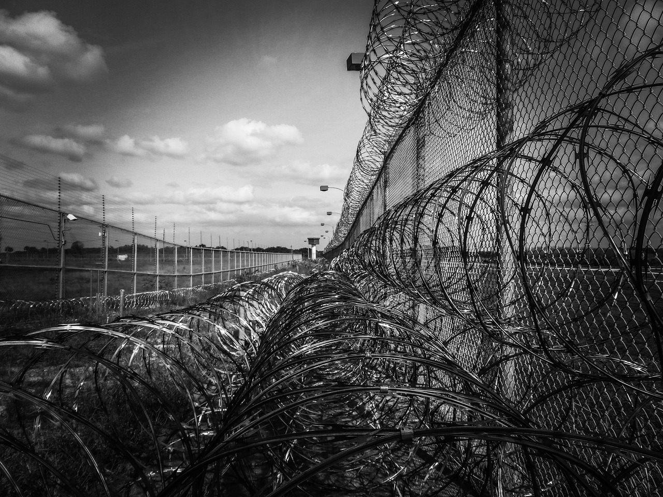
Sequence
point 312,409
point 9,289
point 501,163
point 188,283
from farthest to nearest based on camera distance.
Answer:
point 188,283
point 9,289
point 312,409
point 501,163

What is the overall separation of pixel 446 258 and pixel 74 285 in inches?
435

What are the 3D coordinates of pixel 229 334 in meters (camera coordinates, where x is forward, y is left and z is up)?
(2.95, 0.75, -0.63)

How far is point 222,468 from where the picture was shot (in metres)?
1.80

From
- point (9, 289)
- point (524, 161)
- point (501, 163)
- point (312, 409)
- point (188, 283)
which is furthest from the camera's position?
point (188, 283)

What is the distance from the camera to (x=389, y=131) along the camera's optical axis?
6.31 metres

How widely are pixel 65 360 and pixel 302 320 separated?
252 inches

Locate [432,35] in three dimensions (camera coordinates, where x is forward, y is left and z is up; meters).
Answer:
(3.43, -0.86, 1.82)

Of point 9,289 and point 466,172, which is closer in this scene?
point 466,172

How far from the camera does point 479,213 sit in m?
3.97

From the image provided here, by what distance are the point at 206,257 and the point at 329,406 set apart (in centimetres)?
2142

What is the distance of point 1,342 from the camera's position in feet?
6.12

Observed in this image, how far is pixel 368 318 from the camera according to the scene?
2.13 m

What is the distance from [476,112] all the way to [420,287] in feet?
5.45

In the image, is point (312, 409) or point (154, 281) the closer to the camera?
point (312, 409)

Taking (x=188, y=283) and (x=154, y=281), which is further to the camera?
(x=188, y=283)

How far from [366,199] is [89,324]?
10.2 meters

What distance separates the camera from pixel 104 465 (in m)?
3.51

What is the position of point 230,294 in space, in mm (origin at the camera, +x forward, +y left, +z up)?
(5969, 1500, -679)

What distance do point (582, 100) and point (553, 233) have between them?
2.81ft

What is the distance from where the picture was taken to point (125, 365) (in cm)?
584

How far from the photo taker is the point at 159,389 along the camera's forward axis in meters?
5.30

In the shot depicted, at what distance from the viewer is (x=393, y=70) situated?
3910 mm
